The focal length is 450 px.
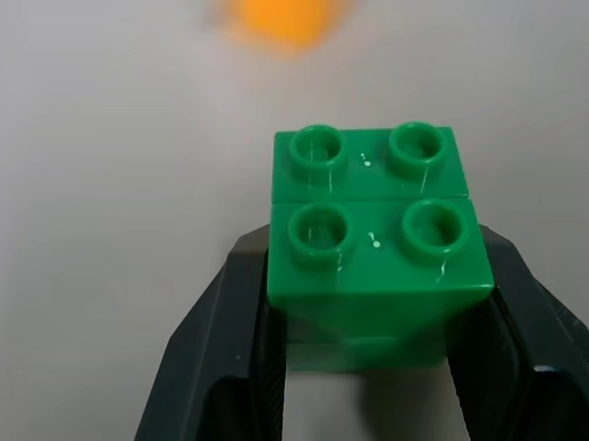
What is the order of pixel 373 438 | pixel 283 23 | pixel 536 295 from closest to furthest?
1. pixel 536 295
2. pixel 373 438
3. pixel 283 23

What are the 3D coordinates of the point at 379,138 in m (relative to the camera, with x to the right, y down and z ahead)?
(0.016, -0.015, 0.083)

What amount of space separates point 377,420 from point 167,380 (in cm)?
4.8

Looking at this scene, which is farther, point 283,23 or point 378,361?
point 283,23

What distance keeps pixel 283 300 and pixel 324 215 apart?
0.047 feet

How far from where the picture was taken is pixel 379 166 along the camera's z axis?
0.261 ft

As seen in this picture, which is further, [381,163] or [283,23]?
[283,23]

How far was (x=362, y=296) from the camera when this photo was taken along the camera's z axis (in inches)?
2.59

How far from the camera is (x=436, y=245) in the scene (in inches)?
2.74

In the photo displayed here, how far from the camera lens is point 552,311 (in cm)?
6.2

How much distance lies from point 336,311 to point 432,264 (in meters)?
0.017

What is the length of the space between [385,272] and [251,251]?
0.081 feet

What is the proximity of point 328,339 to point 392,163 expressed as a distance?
0.109 feet

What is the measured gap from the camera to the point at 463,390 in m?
0.077

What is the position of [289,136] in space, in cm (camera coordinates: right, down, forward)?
(-0.1, -1.6, 8.4)

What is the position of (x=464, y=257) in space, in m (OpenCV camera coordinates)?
(0.026, 0.006, 0.067)

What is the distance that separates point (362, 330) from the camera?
0.076 m

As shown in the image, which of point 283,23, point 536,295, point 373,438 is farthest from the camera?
point 283,23

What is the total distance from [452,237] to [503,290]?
1.1 cm

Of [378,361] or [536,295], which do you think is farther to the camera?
[378,361]

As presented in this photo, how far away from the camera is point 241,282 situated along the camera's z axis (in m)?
0.071

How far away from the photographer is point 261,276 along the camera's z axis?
0.236ft

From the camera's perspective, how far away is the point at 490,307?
0.065 meters
